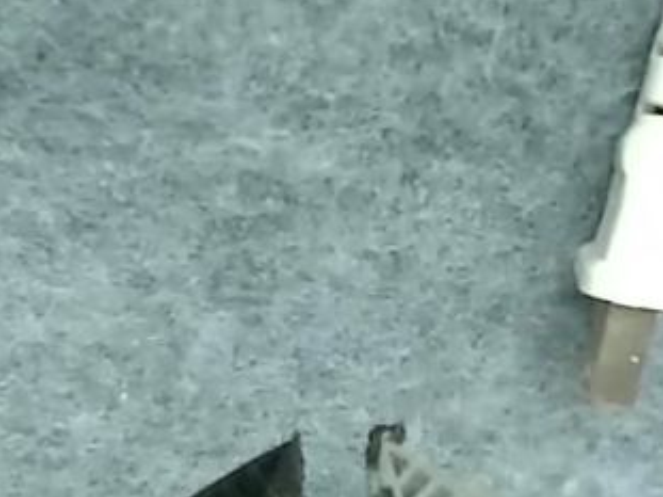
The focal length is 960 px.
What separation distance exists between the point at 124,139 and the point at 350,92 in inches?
1.30

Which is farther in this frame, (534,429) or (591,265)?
(534,429)

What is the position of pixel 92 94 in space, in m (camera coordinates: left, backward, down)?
(0.034, -0.138, -0.021)

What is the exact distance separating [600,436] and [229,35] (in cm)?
8.3

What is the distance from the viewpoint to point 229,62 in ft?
0.444

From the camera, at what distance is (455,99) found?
0.443ft

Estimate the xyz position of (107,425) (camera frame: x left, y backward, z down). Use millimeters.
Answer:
(36, -155, 29)

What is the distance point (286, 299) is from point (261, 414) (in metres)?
0.020

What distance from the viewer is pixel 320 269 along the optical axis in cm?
14.4

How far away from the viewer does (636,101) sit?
0.134 metres

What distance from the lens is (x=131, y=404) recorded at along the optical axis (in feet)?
0.503

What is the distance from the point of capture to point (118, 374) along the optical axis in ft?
0.498

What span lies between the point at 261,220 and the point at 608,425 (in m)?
0.063

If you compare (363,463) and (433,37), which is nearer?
(433,37)

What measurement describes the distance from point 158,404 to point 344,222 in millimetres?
43

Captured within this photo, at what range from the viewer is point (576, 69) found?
0.133 metres

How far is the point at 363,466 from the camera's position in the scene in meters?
0.154

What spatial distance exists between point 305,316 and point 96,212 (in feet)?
0.114

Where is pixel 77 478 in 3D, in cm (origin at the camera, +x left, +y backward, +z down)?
(4.2, -15.9, 3.8)

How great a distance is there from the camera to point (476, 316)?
145mm
